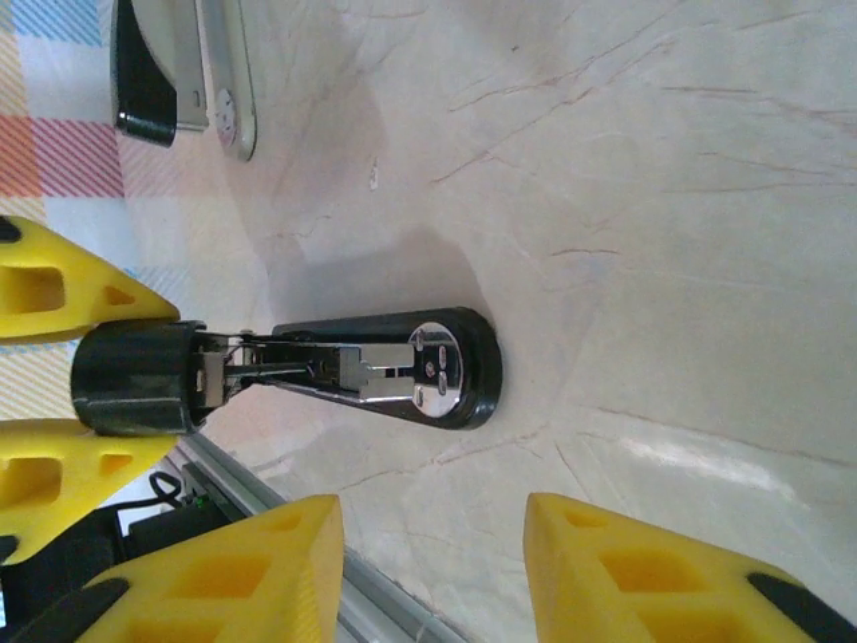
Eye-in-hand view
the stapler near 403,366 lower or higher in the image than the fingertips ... higher
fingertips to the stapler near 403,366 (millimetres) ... 76
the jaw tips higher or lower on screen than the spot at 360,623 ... higher
